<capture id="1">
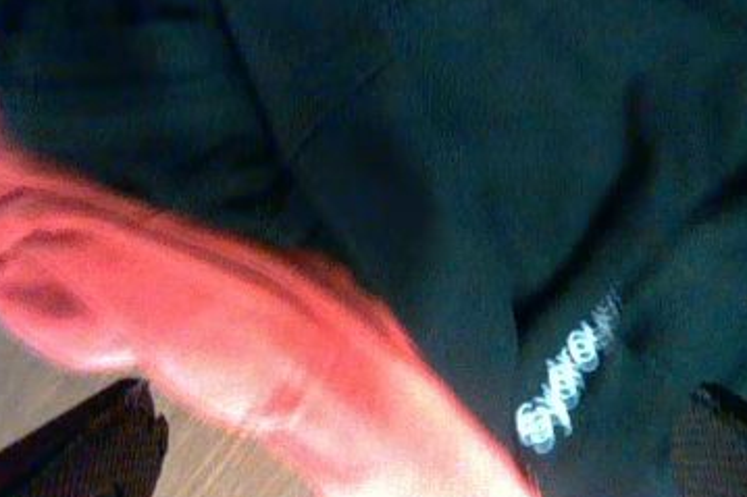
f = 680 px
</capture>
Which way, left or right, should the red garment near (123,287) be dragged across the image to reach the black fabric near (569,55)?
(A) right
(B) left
A
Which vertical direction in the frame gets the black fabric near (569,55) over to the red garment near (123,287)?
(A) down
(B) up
A
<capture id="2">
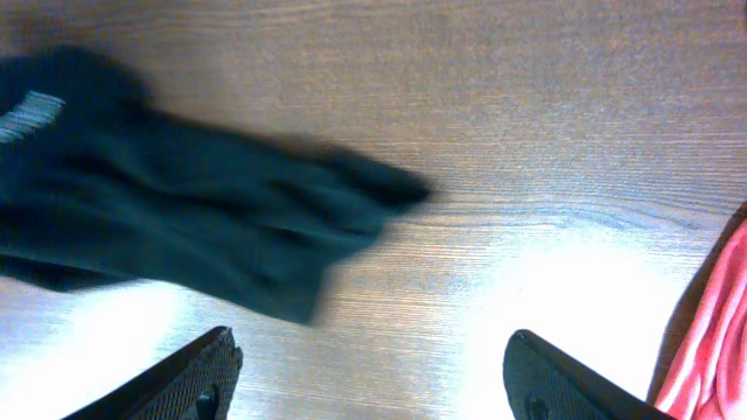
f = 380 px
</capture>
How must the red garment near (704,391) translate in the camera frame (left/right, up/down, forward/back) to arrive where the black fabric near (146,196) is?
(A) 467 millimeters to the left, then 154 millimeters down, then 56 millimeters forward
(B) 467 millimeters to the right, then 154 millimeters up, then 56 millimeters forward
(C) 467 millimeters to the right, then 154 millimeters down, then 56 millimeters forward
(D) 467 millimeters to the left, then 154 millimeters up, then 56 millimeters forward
D
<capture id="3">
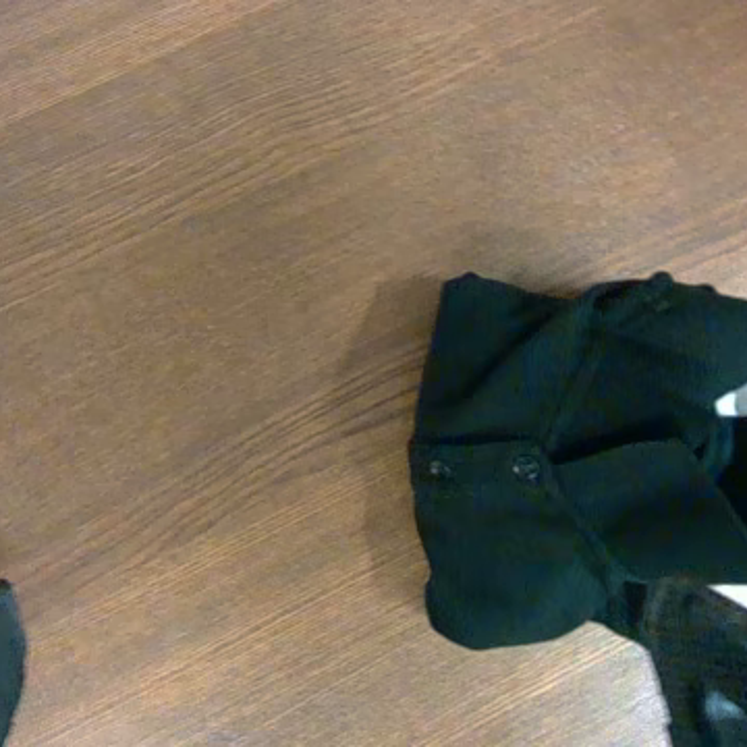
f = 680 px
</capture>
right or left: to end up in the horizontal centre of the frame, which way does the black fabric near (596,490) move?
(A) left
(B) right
A
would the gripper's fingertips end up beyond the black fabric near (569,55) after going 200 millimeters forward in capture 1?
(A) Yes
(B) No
A
